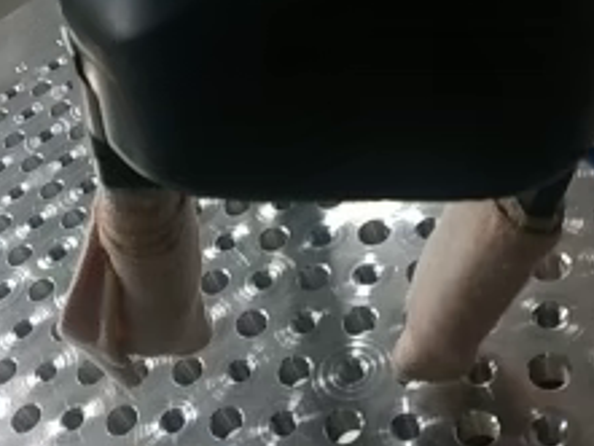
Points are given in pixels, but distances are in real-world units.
How far is the point at (342, 275) from the point at (557, 347)? A rough figure will do. Write numbers in words.

Six centimetres.

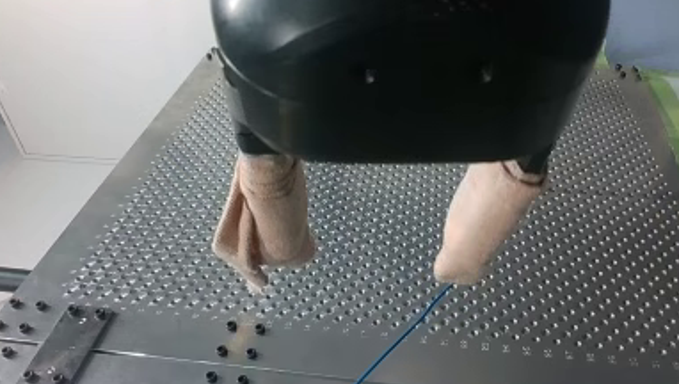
How far is the point at (95, 162) from the point at (155, 80)? A rough figure will do. Write numbers in words.

Forty-eight centimetres.

